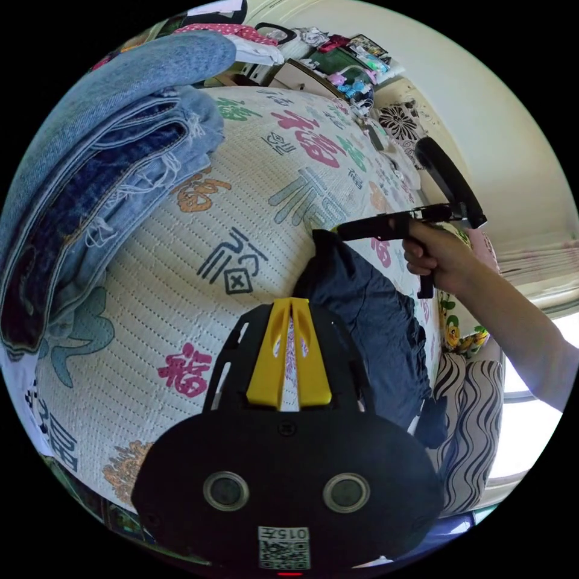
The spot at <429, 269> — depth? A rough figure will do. 18 cm.
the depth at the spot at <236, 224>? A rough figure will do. 18 cm.
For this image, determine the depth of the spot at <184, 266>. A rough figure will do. 14 cm.
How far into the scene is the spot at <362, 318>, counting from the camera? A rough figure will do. 28 cm.
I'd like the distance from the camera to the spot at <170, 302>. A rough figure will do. 13 cm.
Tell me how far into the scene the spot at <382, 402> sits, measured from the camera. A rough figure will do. 30 cm.
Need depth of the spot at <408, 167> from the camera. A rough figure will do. 78 cm.
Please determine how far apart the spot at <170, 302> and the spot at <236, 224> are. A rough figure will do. 11 cm.
